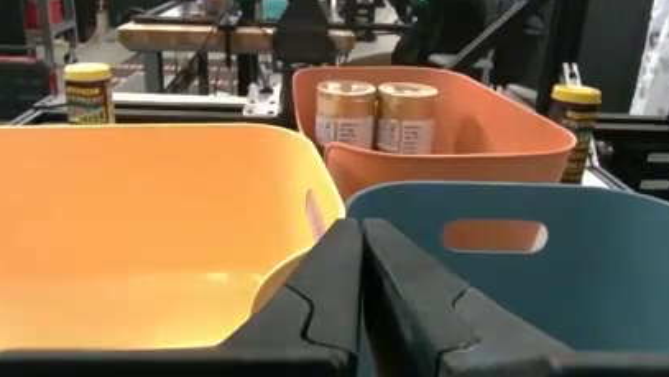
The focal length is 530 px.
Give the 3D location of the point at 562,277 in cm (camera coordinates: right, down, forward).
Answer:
(13.5, 5.2, 32.2)

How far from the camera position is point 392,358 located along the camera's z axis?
0.082 meters

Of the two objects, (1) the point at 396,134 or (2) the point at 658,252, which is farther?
(1) the point at 396,134

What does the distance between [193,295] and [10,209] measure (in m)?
0.138

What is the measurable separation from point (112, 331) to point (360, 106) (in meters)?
0.302

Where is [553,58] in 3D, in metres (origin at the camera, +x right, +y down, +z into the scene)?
(0.309, -0.184, 0.752)

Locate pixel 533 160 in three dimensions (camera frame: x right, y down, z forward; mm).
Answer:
(137, -20, 371)

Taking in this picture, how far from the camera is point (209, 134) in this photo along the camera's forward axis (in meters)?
0.376

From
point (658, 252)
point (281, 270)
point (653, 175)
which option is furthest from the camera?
point (653, 175)

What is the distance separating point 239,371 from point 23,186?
0.380 metres

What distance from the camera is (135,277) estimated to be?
394 mm

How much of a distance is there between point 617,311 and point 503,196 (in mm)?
93

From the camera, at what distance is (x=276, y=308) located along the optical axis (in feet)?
0.225

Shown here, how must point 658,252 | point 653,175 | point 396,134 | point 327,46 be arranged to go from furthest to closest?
1. point 653,175
2. point 327,46
3. point 396,134
4. point 658,252

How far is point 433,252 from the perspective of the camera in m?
0.310

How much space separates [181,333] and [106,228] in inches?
3.77

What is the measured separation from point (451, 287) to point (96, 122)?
0.614m

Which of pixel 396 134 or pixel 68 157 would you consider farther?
pixel 396 134

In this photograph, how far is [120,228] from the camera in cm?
38.2

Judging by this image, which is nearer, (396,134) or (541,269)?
(541,269)

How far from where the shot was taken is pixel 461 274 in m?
0.316

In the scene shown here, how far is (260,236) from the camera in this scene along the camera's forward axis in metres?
0.393

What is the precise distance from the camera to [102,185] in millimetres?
368
